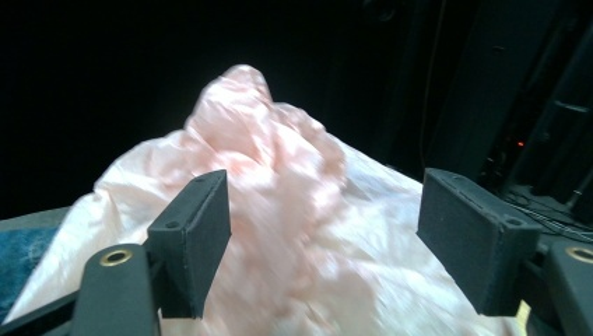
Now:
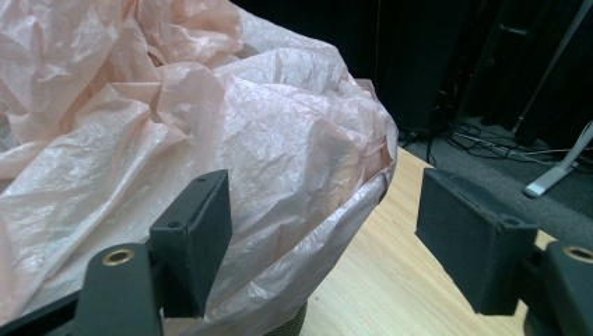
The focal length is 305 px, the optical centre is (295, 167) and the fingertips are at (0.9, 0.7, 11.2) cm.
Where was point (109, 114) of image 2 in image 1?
[281, 320]
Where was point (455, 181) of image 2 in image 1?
out of view
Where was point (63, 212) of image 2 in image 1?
out of view
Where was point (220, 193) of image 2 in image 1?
out of view
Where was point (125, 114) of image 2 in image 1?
[288, 322]
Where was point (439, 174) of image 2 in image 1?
out of view
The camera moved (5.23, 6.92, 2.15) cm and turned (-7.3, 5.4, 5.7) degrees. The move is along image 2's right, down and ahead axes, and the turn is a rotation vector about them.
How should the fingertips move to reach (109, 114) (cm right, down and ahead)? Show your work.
Match in image 1: (281, 320)
Lens distortion: small
Without the rotation = (281, 320) rotated by (7.3, -5.4, -5.7) degrees = (266, 277)
Disparity in y = 277 - 114 = 163 px
Pixels from centre = 277 - 167 = 110 px
Depth = (focal length · move down - pixels from centre · move ahead) / disparity = (305 · 6.92 - 110 · 2.15) / 163 = (2110.6 - 236.5) / 163 = 1874.1 / 163 = 11.5 cm
Right of the camera = (x - centre x) · depth / focal length = (109 - 295) · 11.5 / 305 = -7.0 cm
Down from the camera = (y - centre y) · depth / focal length = (114 - 167) · 11.5 / 305 = -2.0 cm
Offset = (right, down, depth) - fingertips = (-7.0, -2.0, 11.5) - (0.9, 0.7, 11.2) = (-7.9, -2.7, 0.3) cm
Between the fingers? no
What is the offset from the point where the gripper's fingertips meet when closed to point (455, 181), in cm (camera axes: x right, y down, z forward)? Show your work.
Match in image 1: out of view, so can't triangulate
Depth ≈ 8.8 cm
Right of the camera = (x - centre x) · depth / focal length = (455 - 295) · 8.8 / 305 = 4.6 cm
Down from the camera = (y - centre y) · depth / focal length = (181 - 167) · 8.8 / 305 = 0.4 cm
Offset = (right, down, depth) - fingertips = (4.6, 0.4, 8.8) - (0.9, 0.7, 11.2) = (3.7, -0.3, -2.4) cm
Between the fingers? maybe
